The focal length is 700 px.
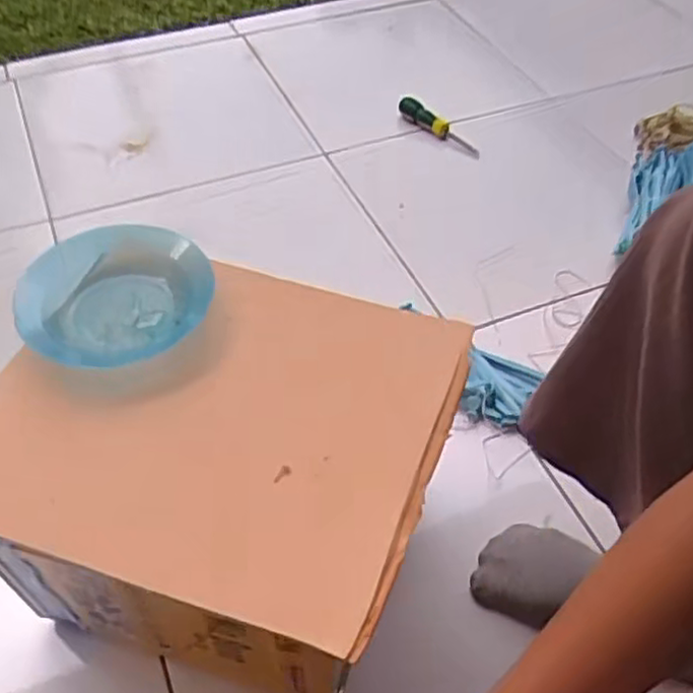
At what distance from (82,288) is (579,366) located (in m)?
0.35

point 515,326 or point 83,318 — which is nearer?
point 83,318

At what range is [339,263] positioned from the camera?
3.869 ft

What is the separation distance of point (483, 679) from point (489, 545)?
0.12m

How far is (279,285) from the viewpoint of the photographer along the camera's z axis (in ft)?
1.59

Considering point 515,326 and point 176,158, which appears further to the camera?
point 176,158

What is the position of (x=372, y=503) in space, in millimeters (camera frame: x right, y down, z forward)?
(18, 107, 465)

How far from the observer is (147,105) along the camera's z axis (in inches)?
46.61

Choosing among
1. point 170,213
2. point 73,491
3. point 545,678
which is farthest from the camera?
point 170,213

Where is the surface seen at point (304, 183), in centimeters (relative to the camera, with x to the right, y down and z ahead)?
(-6.0, -23.2, 101.0)

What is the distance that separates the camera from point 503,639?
599 mm

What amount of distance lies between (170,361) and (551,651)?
281 mm

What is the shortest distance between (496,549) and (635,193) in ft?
1.73

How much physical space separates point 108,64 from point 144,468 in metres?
0.89

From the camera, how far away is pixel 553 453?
535 mm

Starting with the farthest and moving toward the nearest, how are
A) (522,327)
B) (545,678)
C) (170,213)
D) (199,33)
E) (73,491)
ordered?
(199,33), (170,213), (522,327), (73,491), (545,678)

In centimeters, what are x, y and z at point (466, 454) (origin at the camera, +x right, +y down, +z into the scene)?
(11.8, 10.7, 68.4)

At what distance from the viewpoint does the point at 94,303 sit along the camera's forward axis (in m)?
0.48

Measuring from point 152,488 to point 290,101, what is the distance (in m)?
1.00

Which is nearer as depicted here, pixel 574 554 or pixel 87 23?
pixel 574 554

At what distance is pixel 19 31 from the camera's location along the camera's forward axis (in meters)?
1.65

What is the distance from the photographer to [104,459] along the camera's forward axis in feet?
1.41

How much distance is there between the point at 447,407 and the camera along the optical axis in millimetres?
423
